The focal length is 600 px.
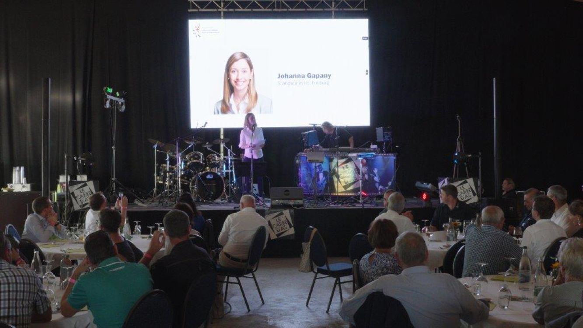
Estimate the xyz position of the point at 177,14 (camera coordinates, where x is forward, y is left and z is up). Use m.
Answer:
(12.59, 2.39, 3.12)

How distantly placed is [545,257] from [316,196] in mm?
6755

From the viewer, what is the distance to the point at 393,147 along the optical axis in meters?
12.7

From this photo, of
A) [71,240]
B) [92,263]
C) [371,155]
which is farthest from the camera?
[371,155]

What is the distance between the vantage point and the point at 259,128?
11688mm

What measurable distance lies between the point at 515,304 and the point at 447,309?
2.24 feet

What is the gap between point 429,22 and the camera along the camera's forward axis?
1274 cm

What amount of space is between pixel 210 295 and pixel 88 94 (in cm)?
974

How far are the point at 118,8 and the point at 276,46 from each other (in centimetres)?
343

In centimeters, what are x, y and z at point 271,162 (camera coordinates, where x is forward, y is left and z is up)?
(1284, 42, 2)

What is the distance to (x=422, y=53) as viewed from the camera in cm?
1277

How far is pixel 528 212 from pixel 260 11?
23.5 ft

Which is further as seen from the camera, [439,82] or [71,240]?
[439,82]

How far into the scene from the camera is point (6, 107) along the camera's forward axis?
1255 centimetres

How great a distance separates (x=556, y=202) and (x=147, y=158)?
853 cm

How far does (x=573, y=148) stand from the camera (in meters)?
12.9

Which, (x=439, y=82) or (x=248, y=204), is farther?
(x=439, y=82)

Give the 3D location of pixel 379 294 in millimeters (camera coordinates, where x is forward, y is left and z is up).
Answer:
(3100, -455, -670)

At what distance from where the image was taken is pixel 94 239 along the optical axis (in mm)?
3467

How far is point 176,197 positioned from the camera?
11.6 metres

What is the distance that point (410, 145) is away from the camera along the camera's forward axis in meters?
12.9

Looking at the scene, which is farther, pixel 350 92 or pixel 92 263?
pixel 350 92

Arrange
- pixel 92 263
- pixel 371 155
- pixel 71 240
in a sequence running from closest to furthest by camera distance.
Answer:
pixel 92 263 → pixel 71 240 → pixel 371 155
